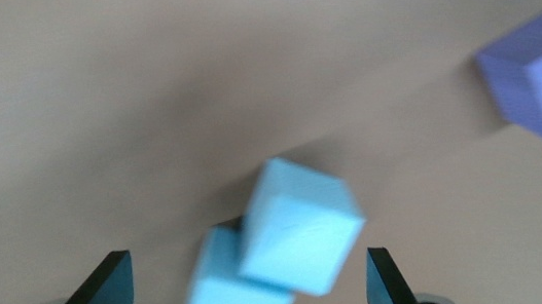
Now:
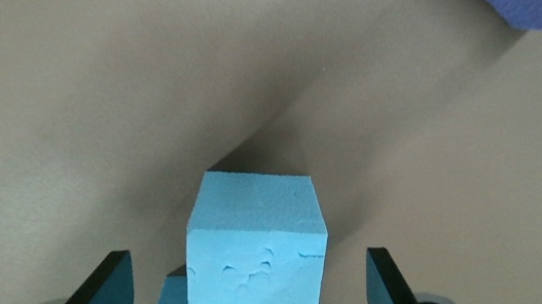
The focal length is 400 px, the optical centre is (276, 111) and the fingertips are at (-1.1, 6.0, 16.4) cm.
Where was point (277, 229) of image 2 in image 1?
[325, 209]
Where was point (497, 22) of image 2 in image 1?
[494, 112]
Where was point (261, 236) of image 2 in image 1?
[314, 211]
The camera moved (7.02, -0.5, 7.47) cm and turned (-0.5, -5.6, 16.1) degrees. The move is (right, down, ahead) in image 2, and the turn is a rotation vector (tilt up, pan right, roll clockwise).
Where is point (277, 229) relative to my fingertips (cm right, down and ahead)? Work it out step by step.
Same point in image 1: (325, 209)
Lens distortion: small
Without the rotation = (325, 209) rotated by (0.5, 5.6, -16.1) degrees = (390, 184)
Shift in x = 390 - 277 = 113 px
Pixels from centre = 390 - 276 = 114 px
Depth = (focal length * move right - pixels from centre * move ahead) / shift = (400 * 7.02 - 114 * 7.47) / 113 = (2808 - 851.58) / 113 = 1956.42 / 113 = 17.3 cm
Right of the camera = (x - centre x) * depth / focal length = (277 - 276) * 17.3 / 400 = 0.0 cm
Down from the camera = (y - centre y) * depth / focal length = (229 - 111) * 17.3 / 400 = 5.1 cm
From the fingertips = (right, down, depth) - fingertips = (0.0, 5.1, 17.3) - (-1.1, 6.0, 16.4) = (1.1, -0.9, 0.9) cm
Would closing now pinch that exact spot? maybe
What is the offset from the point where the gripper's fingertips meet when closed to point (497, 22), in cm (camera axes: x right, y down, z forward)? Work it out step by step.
Same point in image 1: (494, 112)
Lens distortion: small
Without the rotation = (494, 112) rotated by (0.5, 5.6, -16.1) degrees = (538, 39)
Shift in x = 538 - 497 = 41 px
Pixels from centre = 538 - 276 = 262 px
Depth = (focal length * move right - pixels from centre * move ahead) / shift = (400 * 7.02 - 262 * 7.47) / 41 = (2808 - 1957.14) / 41 = 850.86 / 41 = 20.8 cm
Right of the camera ~ 11.7 cm
Down from the camera ~ -4.7 cm
From the fingertips = (right, down, depth) - fingertips = (11.7, -4.7, 20.8) - (-1.1, 6.0, 16.4) = (12.8, -10.7, 4.4) cm
Would closing now pinch that exact spot? no
